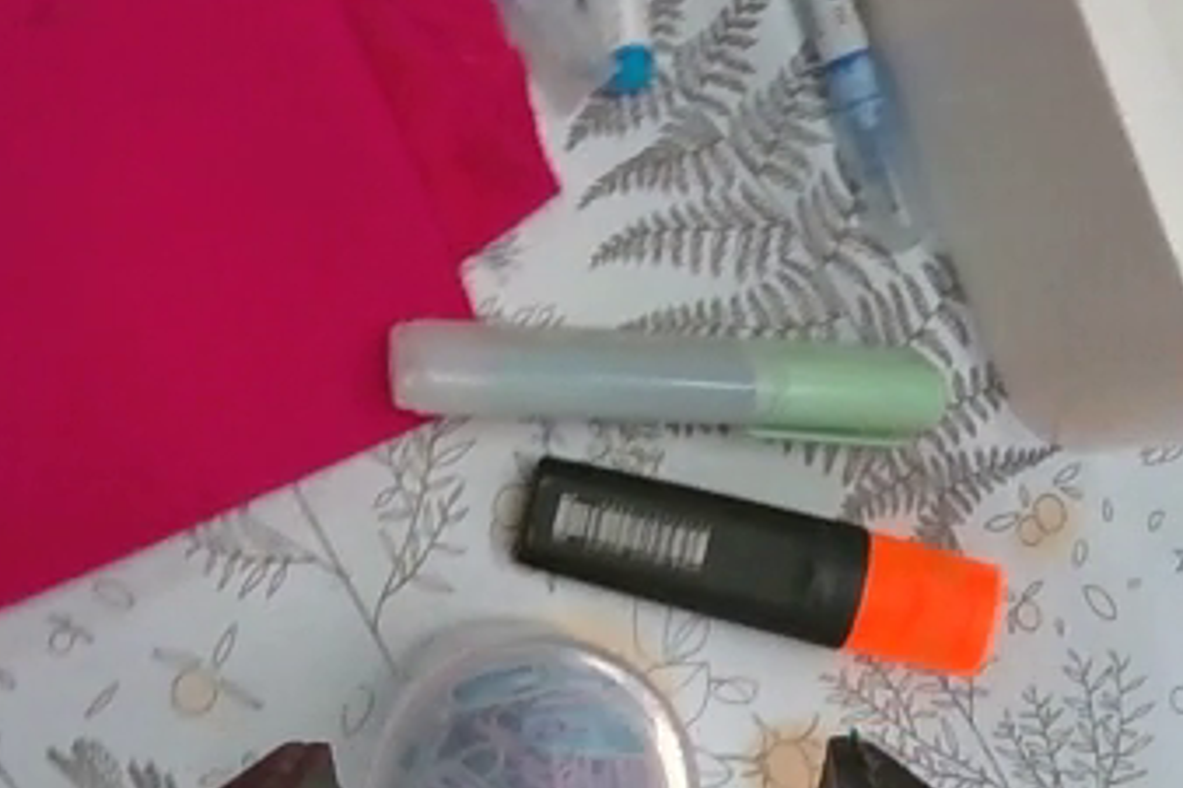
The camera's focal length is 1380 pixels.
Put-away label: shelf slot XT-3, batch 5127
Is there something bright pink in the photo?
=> Yes, at the upper left.
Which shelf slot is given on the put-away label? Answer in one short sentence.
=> The shelf slot is XT-3.
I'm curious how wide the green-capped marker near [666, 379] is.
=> I'd say 20 millimetres.
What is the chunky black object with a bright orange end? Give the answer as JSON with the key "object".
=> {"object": "highlighter"}
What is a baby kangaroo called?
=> A joey
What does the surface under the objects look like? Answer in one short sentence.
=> It is a white surface printed with line drawings of ferns, leaves and other plants.
